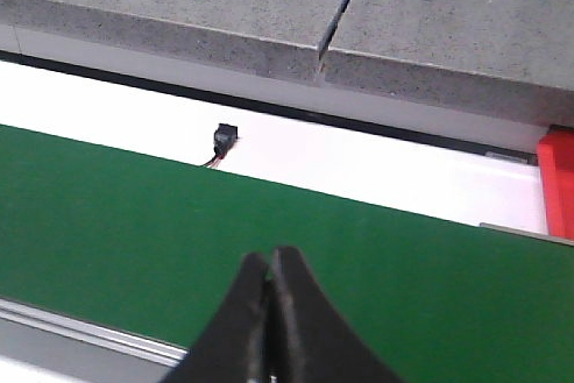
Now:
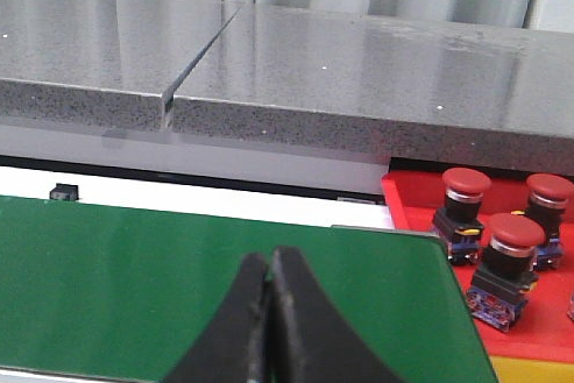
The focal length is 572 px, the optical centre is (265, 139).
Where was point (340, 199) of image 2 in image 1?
[489, 154]
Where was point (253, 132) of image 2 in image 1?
[406, 88]
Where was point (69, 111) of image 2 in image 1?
[230, 55]
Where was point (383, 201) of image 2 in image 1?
[536, 162]
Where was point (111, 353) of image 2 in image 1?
hidden
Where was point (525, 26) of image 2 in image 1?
out of view
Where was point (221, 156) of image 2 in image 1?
[371, 104]
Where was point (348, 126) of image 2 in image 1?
[510, 90]
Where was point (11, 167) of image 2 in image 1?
[177, 95]
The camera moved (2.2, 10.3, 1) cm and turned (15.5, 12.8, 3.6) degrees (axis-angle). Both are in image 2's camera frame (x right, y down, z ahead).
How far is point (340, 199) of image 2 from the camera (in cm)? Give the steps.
In image 1: (489, 154)
Lens distortion: small
Corrected for the turn = (489, 154) rotated by (-15.5, -12.8, -3.6) degrees = (362, 298)
Shift in y = 298 - 199 = 99 px
Pixels from centre = 298 - 139 = 159 px
Depth = (focal length × move down - pixels from centre × move ahead) / shift = (572 × 10.3 - 159 × 1) / 99 = (5891.6 - 159) / 99 = 5732.6 / 99 = 57.9 cm
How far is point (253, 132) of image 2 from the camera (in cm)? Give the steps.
In image 1: (406, 88)
Lens distortion: small
Corrected for the turn = (406, 88) rotated by (-15.5, -12.8, -3.6) degrees = (277, 239)
Shift in y = 239 - 132 = 107 px
Pixels from centre = 239 - 139 = 100 px
Depth = (focal length × move down - pixels from centre × move ahead) / shift = (572 × 10.3 - 100 × 1) / 107 = (5891.6 - 100) / 107 = 5791.6 / 107 = 54.1 cm
